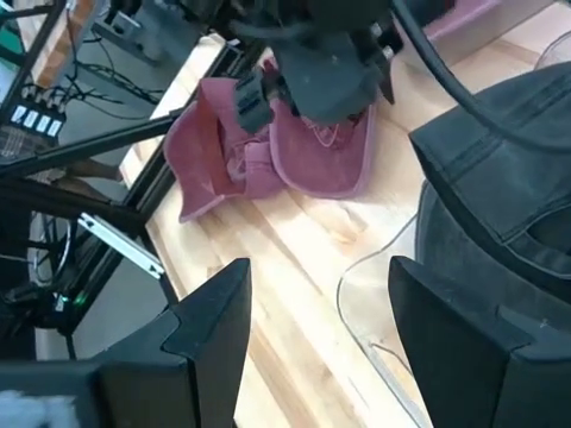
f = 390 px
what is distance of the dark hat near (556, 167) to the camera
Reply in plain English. It's about 0.224 meters away.
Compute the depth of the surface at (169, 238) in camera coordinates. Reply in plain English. I'd say 0.619 meters.
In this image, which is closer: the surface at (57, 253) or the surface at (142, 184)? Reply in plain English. The nearer one is the surface at (142, 184).
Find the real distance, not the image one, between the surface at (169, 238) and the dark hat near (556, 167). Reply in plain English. Somewhere around 0.529 meters.
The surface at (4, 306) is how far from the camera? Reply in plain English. Roughly 0.602 meters.
